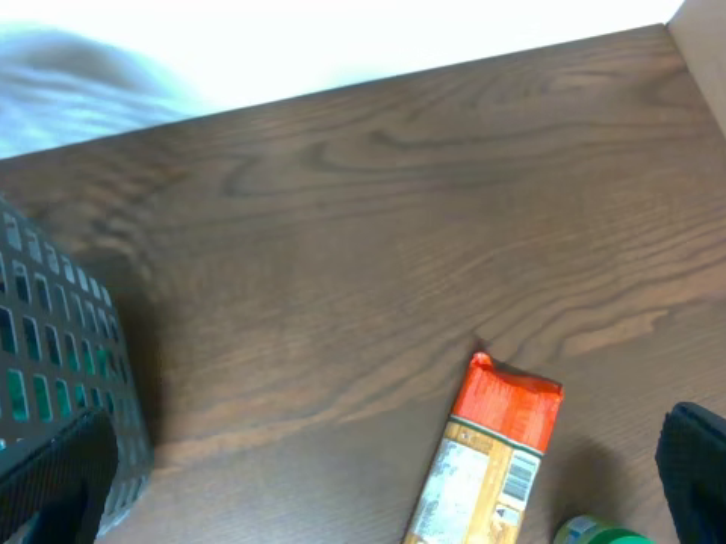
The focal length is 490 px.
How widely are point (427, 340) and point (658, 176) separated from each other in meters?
0.32

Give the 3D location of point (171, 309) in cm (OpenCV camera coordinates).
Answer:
(-18.4, 3.6, 48.5)

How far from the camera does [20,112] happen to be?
0.48 meters

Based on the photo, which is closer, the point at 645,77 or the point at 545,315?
the point at 545,315

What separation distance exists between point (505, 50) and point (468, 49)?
52 millimetres

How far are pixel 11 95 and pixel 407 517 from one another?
52.2 cm

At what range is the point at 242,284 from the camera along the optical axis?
1.609 feet

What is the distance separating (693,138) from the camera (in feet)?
1.73

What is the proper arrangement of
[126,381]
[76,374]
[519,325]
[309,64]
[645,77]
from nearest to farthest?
[76,374] → [126,381] → [519,325] → [309,64] → [645,77]

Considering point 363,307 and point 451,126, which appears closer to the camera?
point 363,307

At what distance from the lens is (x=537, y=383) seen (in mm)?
440

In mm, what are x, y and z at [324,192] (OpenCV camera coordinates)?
(-40, -83, 517)

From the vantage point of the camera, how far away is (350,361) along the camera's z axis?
46.6cm

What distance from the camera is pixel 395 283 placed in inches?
19.17

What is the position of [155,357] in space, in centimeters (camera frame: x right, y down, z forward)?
(-19.4, 8.0, 47.2)

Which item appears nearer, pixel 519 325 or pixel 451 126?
pixel 519 325

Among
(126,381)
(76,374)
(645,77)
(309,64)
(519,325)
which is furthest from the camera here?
(645,77)

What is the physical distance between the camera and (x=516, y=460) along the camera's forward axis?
41.1 centimetres

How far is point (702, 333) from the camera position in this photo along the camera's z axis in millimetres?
465

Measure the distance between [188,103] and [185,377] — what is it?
281 mm

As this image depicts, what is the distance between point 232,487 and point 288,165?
31.8cm

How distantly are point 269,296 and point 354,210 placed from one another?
4.83 inches

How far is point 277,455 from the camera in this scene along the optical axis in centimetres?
44.3
